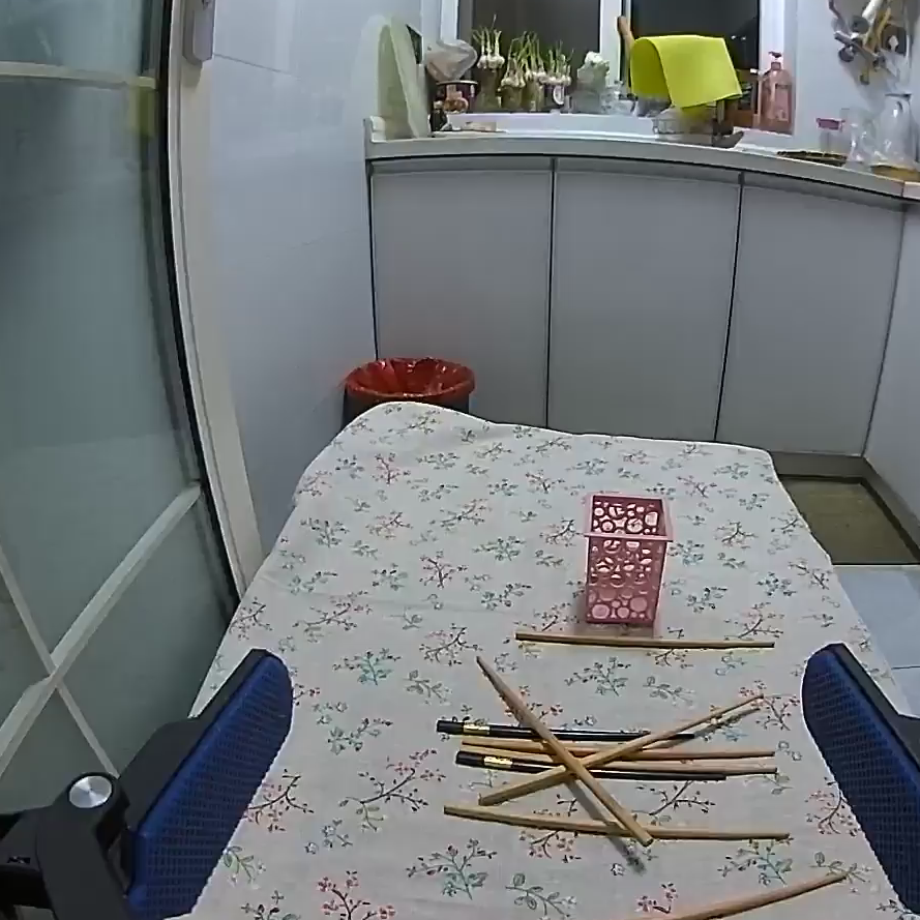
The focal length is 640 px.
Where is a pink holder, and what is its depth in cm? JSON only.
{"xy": [628, 559], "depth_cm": 54.4}
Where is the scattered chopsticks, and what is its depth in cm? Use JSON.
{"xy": [613, 769], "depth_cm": 42.9}
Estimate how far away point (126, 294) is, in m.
0.397
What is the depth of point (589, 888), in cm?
33.7
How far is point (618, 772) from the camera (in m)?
0.424
